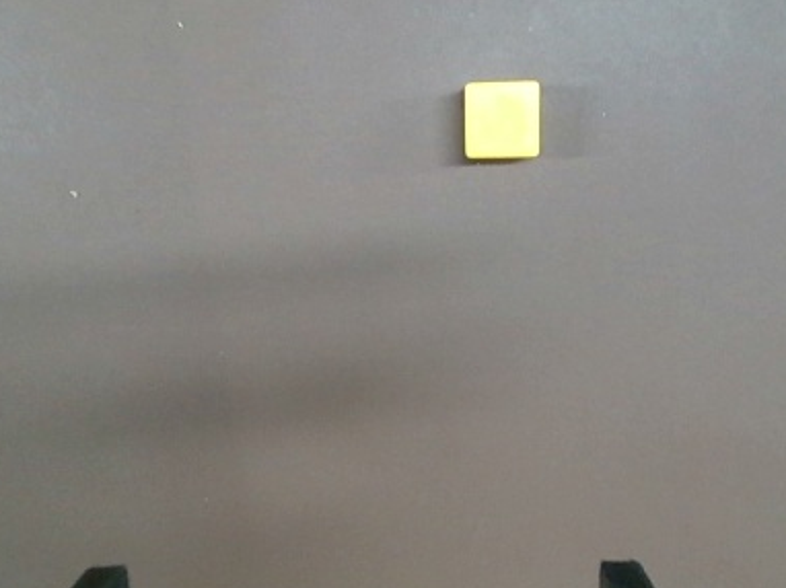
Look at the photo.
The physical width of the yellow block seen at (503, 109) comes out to 0.05 metres.
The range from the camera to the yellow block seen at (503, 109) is 0.56 metres.
